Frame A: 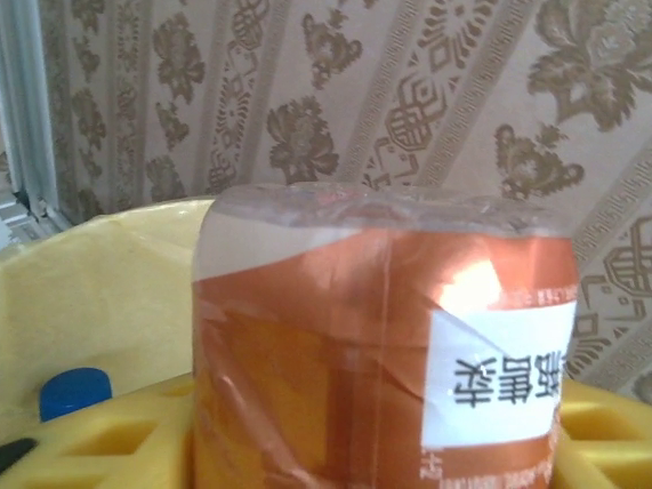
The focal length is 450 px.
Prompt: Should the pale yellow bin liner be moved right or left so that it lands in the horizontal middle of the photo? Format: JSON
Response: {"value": "right"}

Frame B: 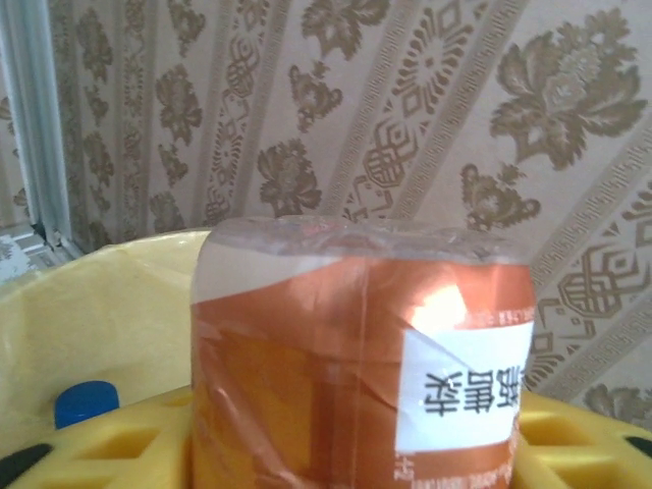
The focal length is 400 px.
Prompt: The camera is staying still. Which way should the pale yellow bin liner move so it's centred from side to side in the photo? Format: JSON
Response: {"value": "right"}

